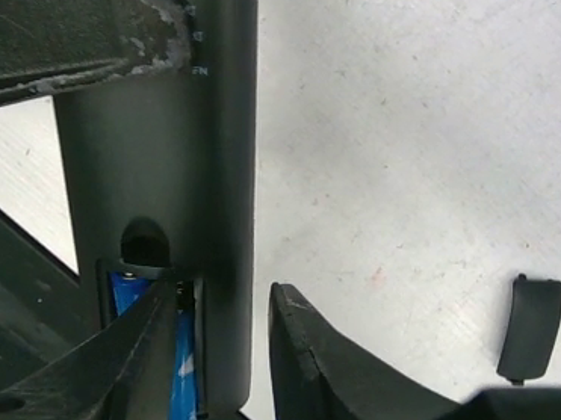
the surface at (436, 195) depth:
31 cm
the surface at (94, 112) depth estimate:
12 cm
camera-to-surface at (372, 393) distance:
8 cm
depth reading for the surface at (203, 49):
12 cm
